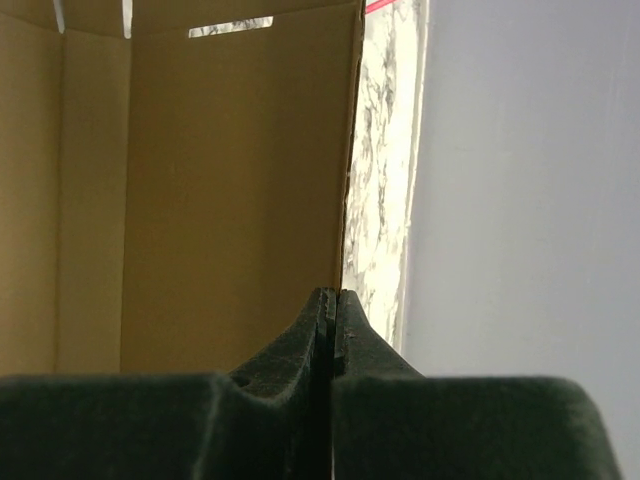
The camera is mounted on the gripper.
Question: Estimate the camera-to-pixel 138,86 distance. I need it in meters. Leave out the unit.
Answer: 0.228

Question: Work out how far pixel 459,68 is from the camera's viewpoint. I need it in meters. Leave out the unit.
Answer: 0.568

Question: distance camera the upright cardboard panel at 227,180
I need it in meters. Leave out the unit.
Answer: 0.195

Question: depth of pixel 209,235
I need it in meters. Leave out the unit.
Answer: 0.204

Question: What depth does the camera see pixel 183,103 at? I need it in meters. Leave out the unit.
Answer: 0.209

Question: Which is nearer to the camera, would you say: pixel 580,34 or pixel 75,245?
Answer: pixel 75,245

